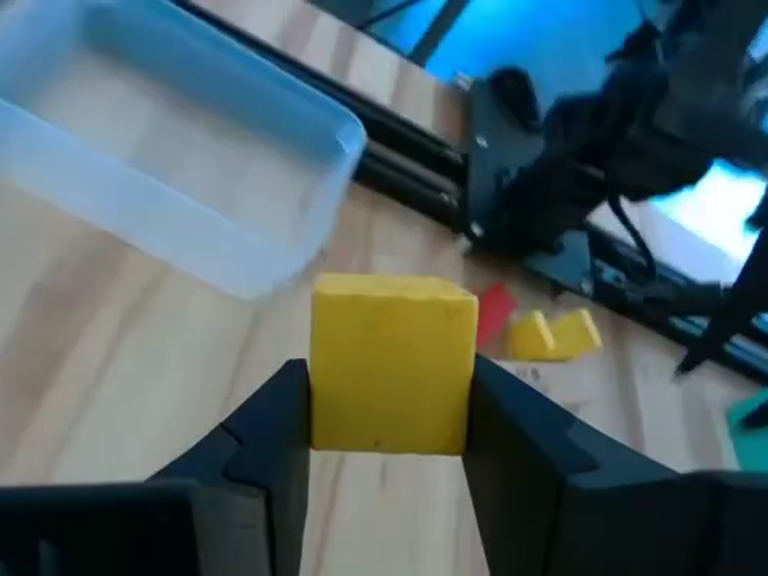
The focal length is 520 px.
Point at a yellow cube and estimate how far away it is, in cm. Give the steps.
Location: (392, 354)
Opposite edges: (311, 361), (473, 367)
Apparent size = sqrt((473 - 311)^2 + (367 - 361)^2) = 162 px
True size: about 2.9 cm
Distance from the camera = focal length * true size / apparent size = 520 * 2.9 / 162 = 9.3 cm
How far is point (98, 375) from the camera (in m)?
0.247
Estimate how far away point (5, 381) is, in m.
0.230
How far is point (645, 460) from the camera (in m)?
0.064
